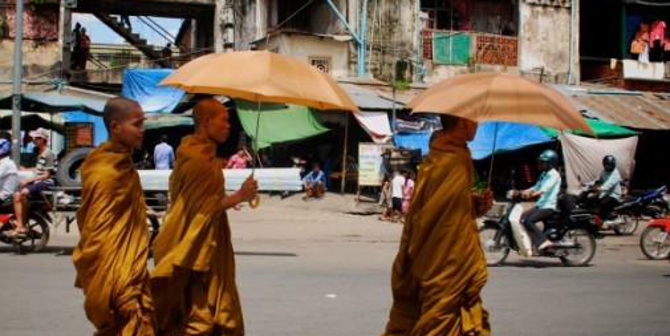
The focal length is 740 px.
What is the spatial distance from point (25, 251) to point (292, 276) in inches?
160

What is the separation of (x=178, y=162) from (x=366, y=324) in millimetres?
2508

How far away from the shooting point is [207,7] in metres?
27.7

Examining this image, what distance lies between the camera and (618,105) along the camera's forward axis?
21.8 metres

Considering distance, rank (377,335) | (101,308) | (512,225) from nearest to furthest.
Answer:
(101,308)
(377,335)
(512,225)

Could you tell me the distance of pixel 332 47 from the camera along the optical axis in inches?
875

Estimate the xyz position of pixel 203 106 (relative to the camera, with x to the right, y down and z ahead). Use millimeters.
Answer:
(-771, -358, 4288)

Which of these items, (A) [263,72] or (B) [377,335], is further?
(B) [377,335]

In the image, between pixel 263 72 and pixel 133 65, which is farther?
pixel 133 65

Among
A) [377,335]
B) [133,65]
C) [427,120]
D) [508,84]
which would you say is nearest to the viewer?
[508,84]

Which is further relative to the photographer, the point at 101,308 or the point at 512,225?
the point at 512,225

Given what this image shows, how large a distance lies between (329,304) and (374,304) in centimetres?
42

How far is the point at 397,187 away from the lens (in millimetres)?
15522

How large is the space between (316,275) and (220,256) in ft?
14.6

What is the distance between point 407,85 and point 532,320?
50.3ft

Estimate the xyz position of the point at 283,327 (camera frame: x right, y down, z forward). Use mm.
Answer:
(-410, 1259, 5817)

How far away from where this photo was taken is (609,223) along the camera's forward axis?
14.5 m

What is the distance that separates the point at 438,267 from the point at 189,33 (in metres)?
35.0

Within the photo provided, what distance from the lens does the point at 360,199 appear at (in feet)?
58.5

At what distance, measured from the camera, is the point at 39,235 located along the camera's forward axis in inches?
394

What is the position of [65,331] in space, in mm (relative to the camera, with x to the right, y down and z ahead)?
(-2021, 1225, 5452)

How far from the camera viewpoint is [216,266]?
4143 millimetres

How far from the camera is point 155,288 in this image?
3997 millimetres
